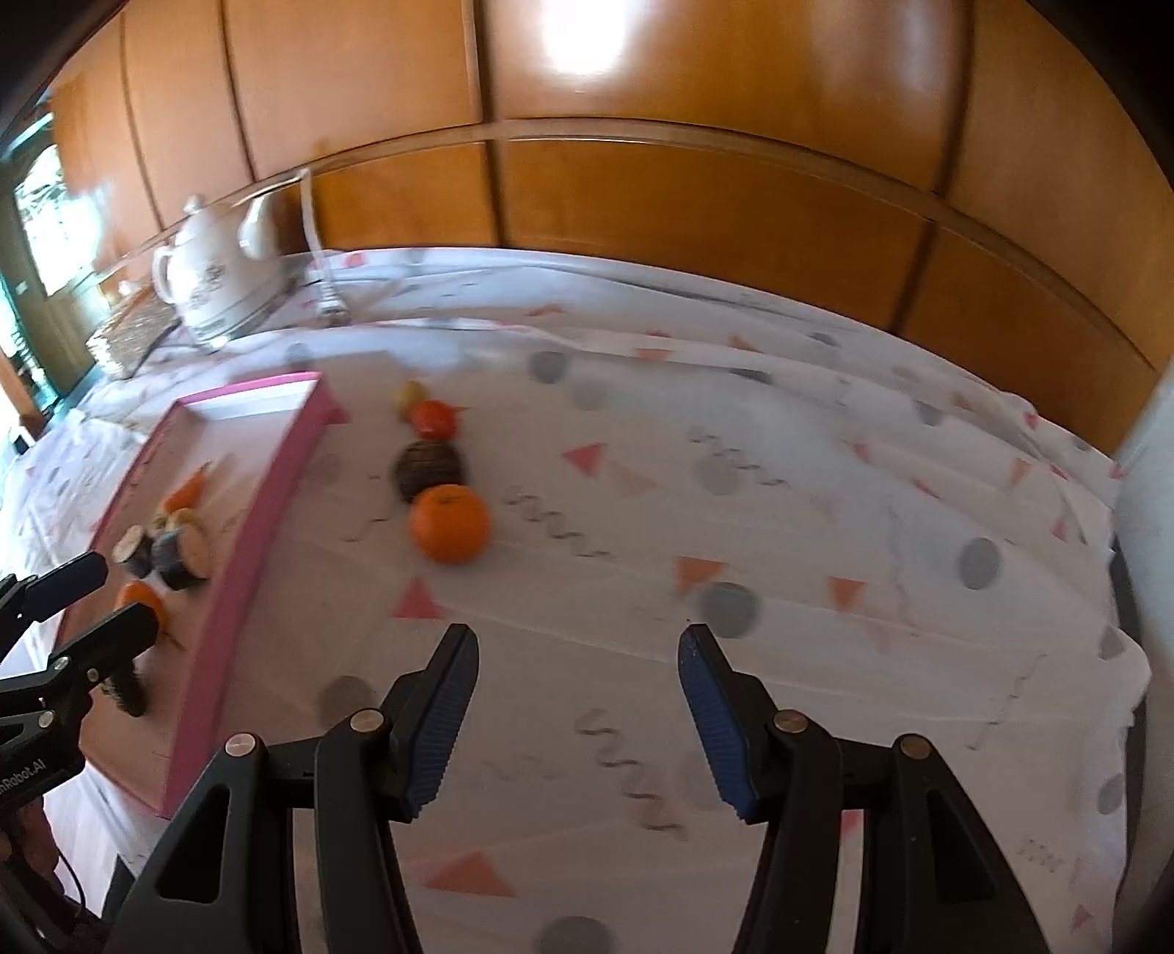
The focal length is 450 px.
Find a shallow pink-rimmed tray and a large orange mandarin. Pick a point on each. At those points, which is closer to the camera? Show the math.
Shallow pink-rimmed tray: at (258, 432), depth ≈ 27.8 cm
Large orange mandarin: at (450, 521), depth ≈ 20.2 cm
Depths: 20.2 < 27.8
Answer: large orange mandarin
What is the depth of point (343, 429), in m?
0.280
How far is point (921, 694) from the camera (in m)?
0.165
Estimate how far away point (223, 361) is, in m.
0.329
